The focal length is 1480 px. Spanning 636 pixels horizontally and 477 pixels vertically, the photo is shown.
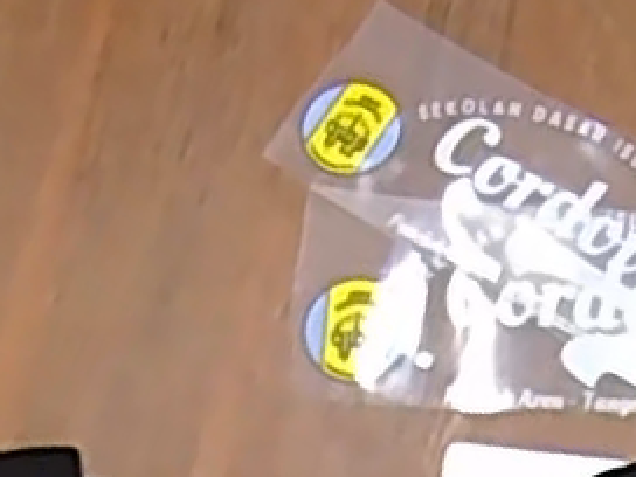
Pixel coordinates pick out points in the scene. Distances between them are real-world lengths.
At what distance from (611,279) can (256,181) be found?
0.638 feet

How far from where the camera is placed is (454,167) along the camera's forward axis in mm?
775

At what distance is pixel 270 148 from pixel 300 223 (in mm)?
46

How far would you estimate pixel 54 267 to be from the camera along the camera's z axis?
790 mm

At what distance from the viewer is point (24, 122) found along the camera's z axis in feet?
2.691

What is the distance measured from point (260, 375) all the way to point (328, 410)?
3.9 centimetres

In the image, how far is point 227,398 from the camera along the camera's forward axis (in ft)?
2.471

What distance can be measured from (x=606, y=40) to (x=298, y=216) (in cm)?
19.3

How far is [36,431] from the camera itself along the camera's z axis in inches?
29.69

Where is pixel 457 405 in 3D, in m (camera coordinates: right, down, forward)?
(0.069, 0.084, 0.739)

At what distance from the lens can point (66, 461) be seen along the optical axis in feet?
2.427

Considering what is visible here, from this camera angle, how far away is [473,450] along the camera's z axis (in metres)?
0.729

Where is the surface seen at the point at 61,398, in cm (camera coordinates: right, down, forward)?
(-12.5, 7.9, 75.9)

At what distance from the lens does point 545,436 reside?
723mm

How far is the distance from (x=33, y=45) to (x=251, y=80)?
0.408ft

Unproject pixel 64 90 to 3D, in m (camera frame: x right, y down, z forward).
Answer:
(-0.136, -0.081, 0.825)

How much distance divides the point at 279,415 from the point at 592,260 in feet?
0.580

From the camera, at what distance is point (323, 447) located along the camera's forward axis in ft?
2.417
